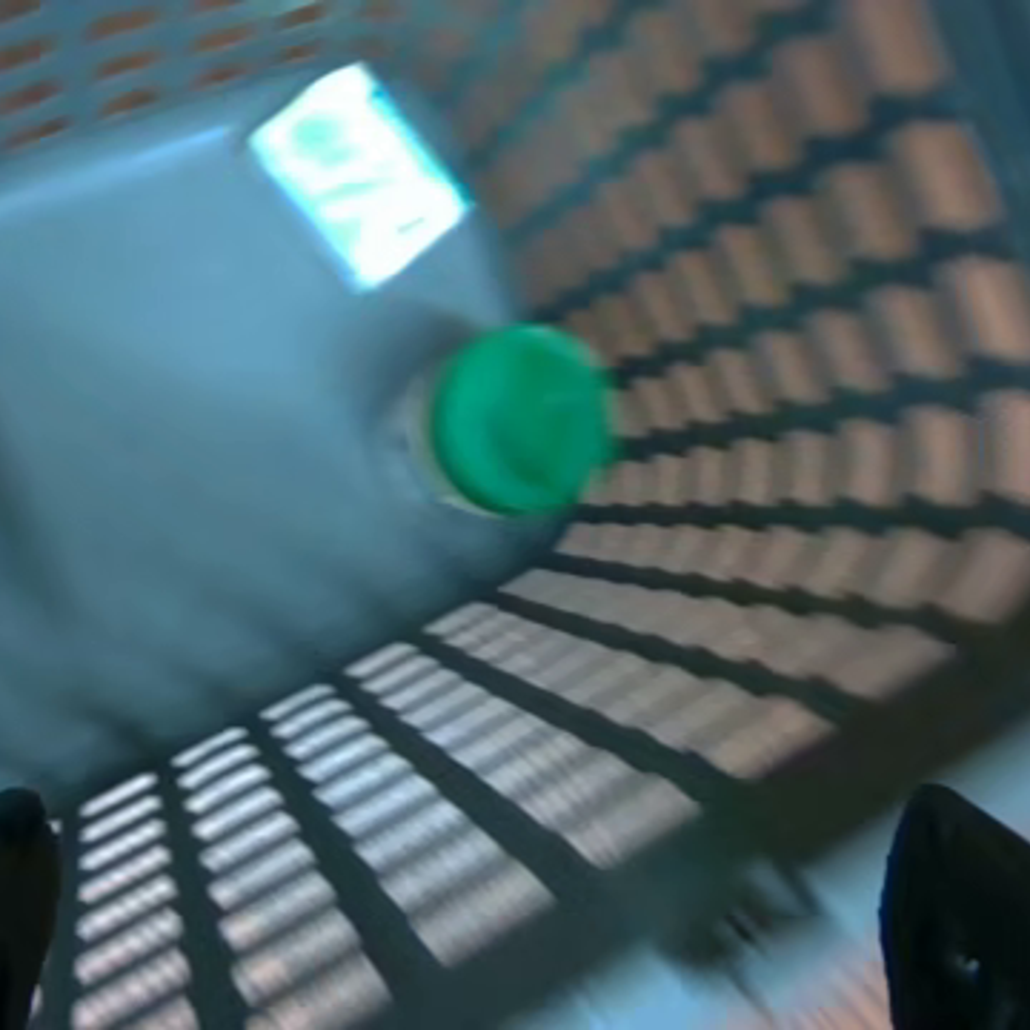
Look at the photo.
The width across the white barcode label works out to 8.2 cm.
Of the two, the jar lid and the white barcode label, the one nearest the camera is the jar lid.
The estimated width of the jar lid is 6.4 cm.
